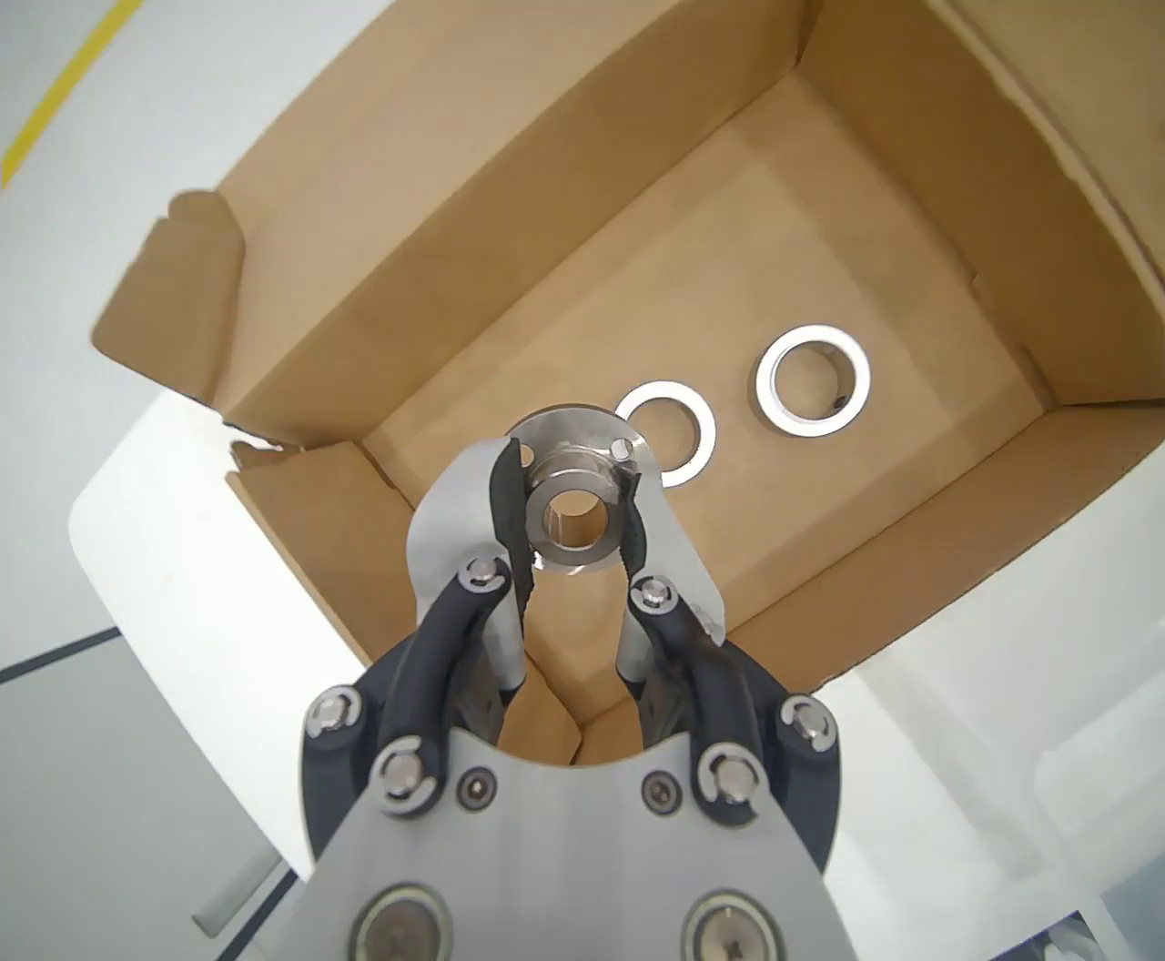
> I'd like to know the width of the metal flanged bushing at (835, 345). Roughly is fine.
roughly 2 inches
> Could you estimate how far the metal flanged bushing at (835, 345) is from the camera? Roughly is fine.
roughly 7 inches
